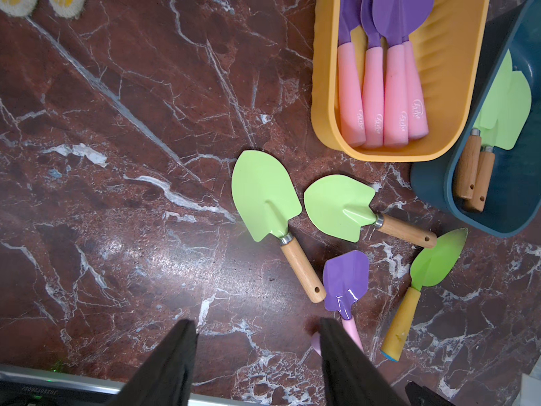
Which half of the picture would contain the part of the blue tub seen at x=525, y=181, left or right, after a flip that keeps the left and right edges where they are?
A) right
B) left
A
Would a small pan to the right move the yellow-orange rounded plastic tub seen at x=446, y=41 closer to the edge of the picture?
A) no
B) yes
A
